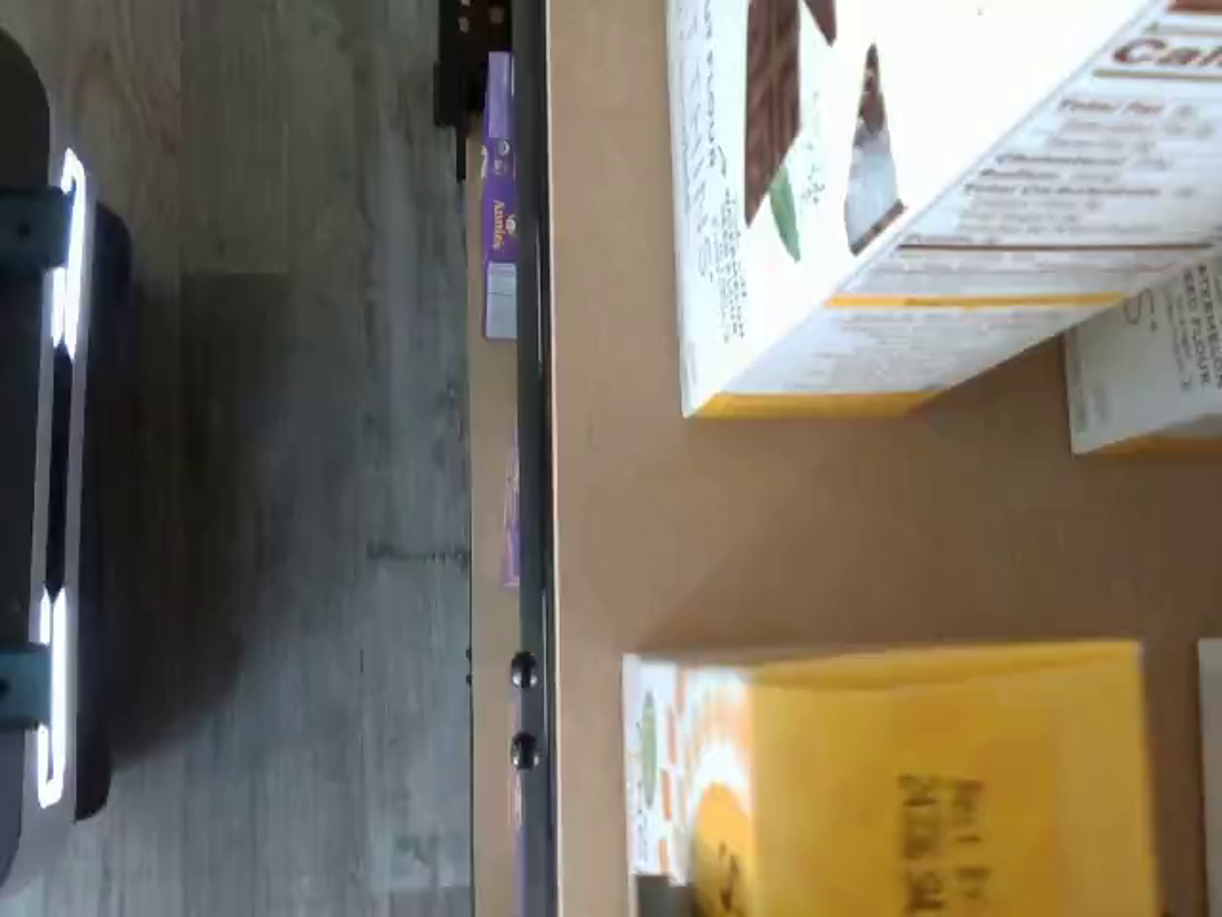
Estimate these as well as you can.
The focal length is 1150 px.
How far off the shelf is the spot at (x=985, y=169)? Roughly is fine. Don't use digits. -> Six inches
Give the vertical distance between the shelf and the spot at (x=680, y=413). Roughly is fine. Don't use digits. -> Zero inches
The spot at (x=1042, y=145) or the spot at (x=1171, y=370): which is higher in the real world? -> The spot at (x=1042, y=145)
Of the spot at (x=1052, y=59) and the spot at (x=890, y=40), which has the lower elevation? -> The spot at (x=890, y=40)
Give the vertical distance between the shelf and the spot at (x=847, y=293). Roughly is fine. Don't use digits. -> Four inches
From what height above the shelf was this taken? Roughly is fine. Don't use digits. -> Ten inches
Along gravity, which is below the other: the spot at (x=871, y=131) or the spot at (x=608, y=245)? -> The spot at (x=608, y=245)
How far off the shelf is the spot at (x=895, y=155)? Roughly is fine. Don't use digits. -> Five inches
